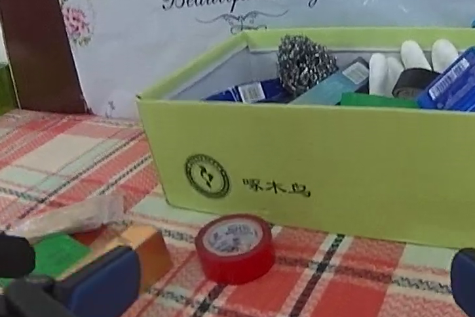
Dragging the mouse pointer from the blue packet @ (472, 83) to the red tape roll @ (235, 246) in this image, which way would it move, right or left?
Left.

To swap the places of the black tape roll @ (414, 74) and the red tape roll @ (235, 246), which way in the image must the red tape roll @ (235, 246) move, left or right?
Right.

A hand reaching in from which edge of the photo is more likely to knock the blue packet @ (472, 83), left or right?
Right.

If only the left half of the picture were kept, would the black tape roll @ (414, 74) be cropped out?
Yes.

